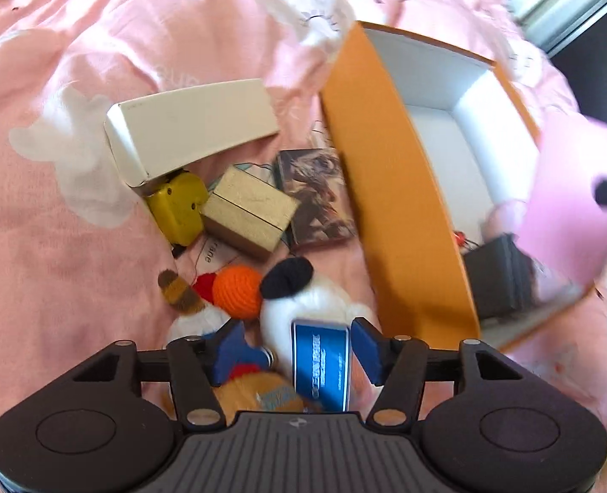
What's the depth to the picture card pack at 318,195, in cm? 27.9 cm.
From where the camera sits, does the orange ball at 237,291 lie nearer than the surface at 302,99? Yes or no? Yes.
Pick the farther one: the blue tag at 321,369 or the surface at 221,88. The surface at 221,88.
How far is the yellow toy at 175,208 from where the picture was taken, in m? 0.217 m.
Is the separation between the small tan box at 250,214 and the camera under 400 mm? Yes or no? Yes.
